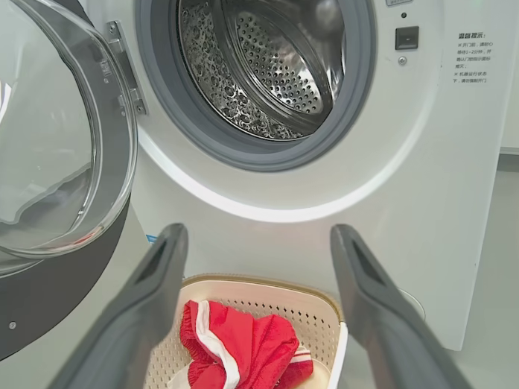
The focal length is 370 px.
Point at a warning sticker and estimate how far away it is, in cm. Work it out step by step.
Position in the image: (474, 48)
Opposite edges: (468, 83), (477, 32)
Span in pixels = sqrt((477 - 468)**2 + (83 - 32)**2) = 52 px
Physical span ~ 4.1 cm
Distance = focal length * physical span / span in pixels = 370 * 4.1 / 52 = 29.2 cm
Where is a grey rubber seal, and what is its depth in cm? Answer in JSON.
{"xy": [253, 154], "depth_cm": 49.2}
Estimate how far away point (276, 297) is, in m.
0.520
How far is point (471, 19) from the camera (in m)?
0.287
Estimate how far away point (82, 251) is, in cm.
40.2
